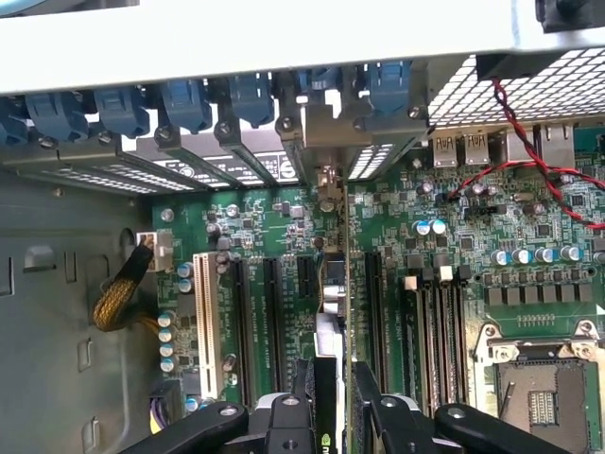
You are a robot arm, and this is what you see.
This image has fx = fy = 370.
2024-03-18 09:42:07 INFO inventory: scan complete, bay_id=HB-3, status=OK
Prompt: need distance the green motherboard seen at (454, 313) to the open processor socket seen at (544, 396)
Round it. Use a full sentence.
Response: The open processor socket seen at (544, 396) lies at a distance from the green motherboard seen at (454, 313) of about 7 centimetres.

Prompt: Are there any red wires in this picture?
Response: Yes, a red wire twisted with a dark one runs across the upper right.

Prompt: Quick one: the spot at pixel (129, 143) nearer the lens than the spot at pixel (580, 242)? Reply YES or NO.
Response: YES

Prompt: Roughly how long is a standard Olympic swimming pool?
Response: 50 metres

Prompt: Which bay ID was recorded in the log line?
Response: HB-3

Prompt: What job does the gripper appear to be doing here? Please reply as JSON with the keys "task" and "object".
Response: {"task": "inserting or removing an expansion card", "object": "computer motherboard"}

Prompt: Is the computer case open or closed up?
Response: The case is open, with the board inside exposed.

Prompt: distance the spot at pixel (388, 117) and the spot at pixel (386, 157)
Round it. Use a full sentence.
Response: The straight-line distance between the spot at pixel (388, 117) and the spot at pixel (386, 157) is 4 centimetres.

